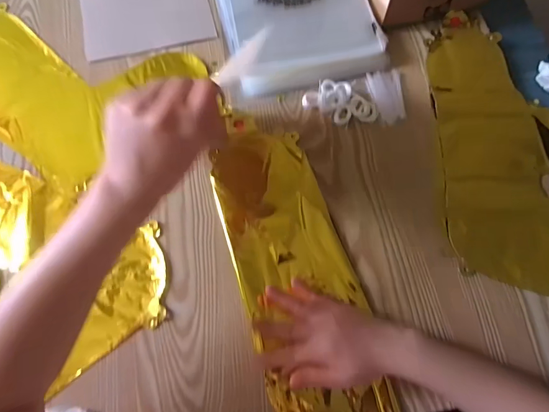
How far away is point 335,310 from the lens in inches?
14.87

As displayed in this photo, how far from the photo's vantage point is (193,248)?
447 millimetres

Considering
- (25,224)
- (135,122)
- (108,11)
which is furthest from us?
(108,11)

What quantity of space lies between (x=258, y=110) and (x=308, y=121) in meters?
0.072

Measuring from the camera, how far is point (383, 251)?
0.442m

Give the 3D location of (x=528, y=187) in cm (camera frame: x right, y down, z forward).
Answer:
(34.1, -2.4, 47.3)

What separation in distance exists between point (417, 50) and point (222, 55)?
0.969 ft

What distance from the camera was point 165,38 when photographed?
0.574 meters

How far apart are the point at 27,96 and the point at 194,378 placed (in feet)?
1.490

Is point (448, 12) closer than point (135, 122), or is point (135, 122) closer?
point (135, 122)

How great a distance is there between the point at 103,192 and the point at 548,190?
53.1 centimetres

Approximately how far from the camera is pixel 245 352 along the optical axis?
404 millimetres

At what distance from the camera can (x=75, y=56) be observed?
0.546m

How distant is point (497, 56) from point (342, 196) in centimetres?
33.0

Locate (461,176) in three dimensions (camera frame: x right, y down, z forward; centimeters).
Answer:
(24.9, -3.9, 47.2)

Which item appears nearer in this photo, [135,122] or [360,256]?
[135,122]

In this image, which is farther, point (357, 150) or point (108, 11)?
point (108, 11)

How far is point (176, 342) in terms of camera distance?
409 mm

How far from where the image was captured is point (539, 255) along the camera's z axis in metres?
0.440

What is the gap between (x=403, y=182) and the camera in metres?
0.472

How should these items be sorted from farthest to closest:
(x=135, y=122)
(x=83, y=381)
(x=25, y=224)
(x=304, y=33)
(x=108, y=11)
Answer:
1. (x=108, y=11)
2. (x=304, y=33)
3. (x=25, y=224)
4. (x=83, y=381)
5. (x=135, y=122)

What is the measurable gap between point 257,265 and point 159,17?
433 millimetres

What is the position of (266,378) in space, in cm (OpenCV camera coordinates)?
(-0.9, 19.2, 39.4)
